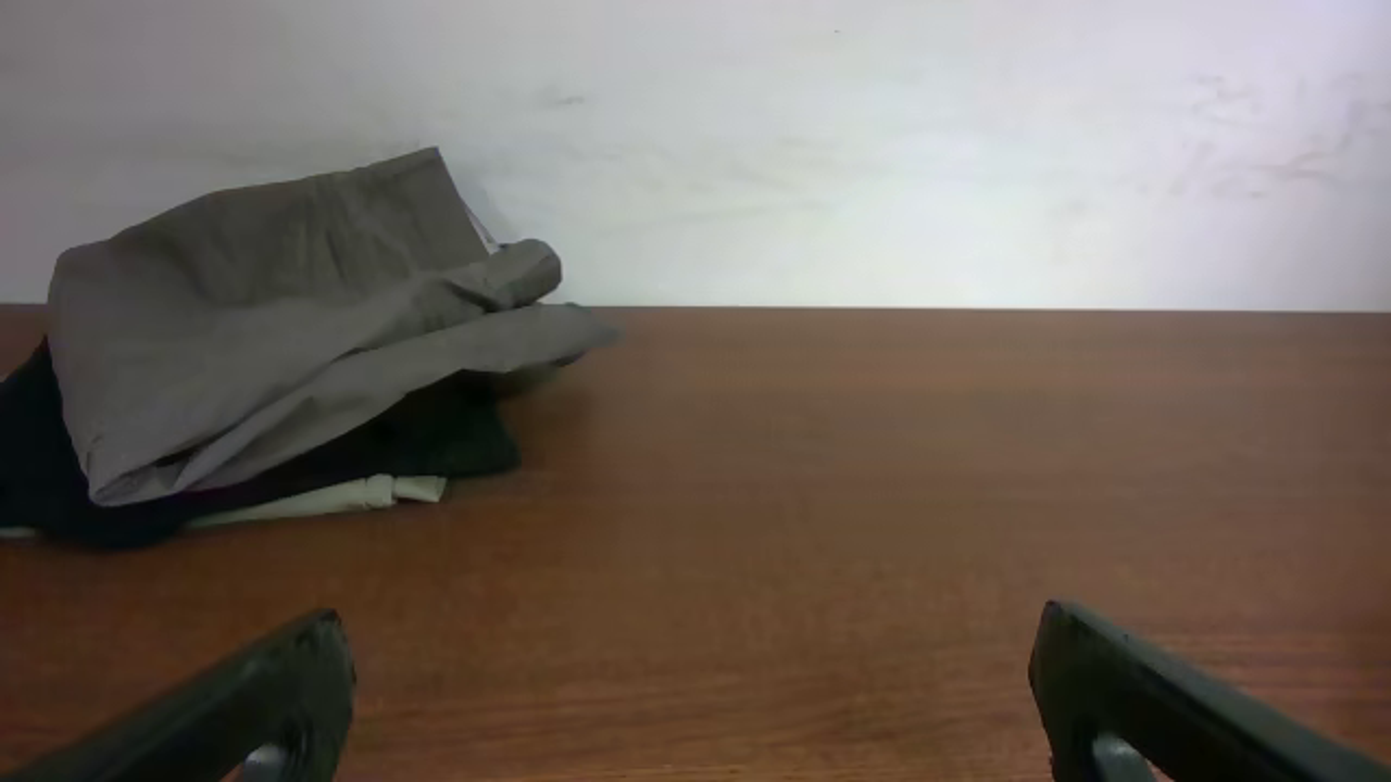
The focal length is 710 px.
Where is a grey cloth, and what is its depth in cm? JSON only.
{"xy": [374, 268], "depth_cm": 49.0}
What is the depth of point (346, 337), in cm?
34.1
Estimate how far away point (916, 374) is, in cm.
53.5
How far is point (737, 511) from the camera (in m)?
0.387
